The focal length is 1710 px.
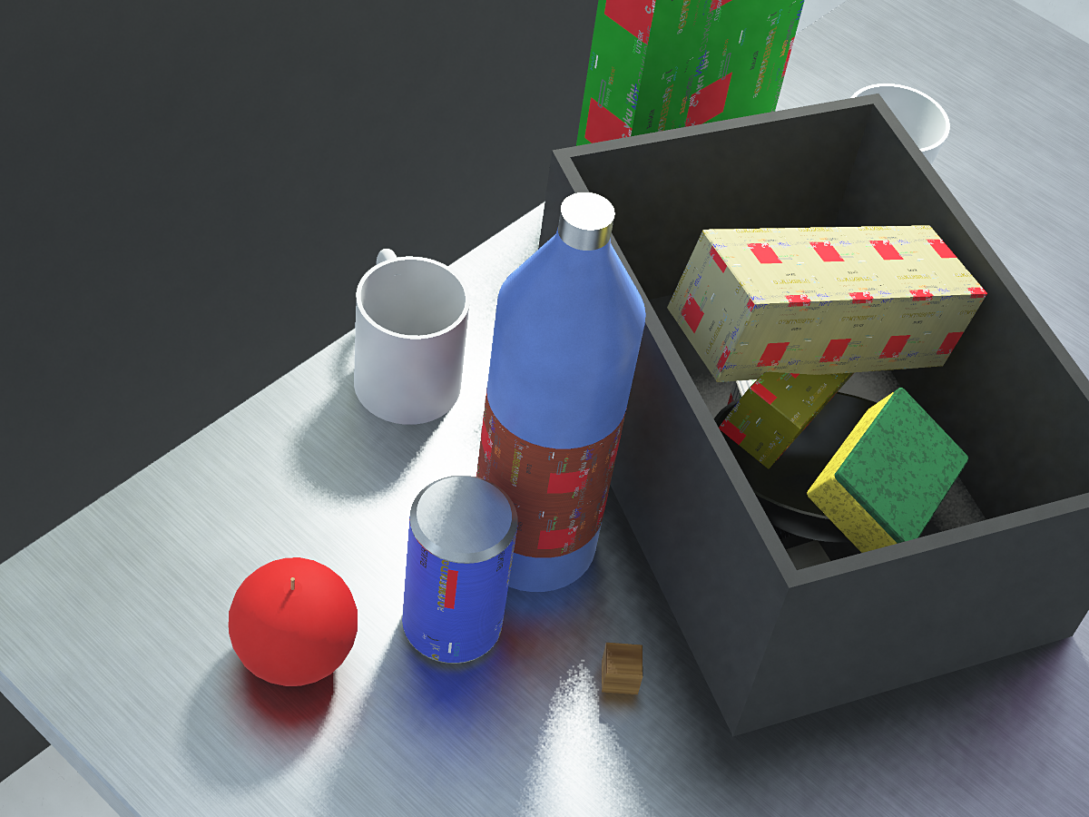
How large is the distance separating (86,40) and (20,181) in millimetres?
135

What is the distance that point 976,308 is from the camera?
3.819 ft

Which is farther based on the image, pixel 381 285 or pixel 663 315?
pixel 663 315

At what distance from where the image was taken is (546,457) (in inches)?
41.11

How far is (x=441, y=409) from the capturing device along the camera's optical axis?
1.240 meters

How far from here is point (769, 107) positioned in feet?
4.824

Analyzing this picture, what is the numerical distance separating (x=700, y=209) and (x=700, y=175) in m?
0.036

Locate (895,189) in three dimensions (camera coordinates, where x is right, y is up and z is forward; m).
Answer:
(0.257, 0.161, 1.255)

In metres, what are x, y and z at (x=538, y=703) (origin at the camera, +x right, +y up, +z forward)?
(-0.004, -0.190, 1.100)

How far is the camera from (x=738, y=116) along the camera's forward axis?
4.725 feet

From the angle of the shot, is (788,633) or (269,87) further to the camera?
(269,87)

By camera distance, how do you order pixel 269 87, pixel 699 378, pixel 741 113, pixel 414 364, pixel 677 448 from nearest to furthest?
1. pixel 677 448
2. pixel 414 364
3. pixel 699 378
4. pixel 741 113
5. pixel 269 87

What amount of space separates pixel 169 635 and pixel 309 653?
0.382ft

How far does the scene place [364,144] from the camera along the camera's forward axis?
5.933 feet

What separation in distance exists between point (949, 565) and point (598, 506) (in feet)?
0.746

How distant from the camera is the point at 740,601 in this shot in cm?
104.1

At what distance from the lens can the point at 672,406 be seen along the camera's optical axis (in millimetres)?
1079
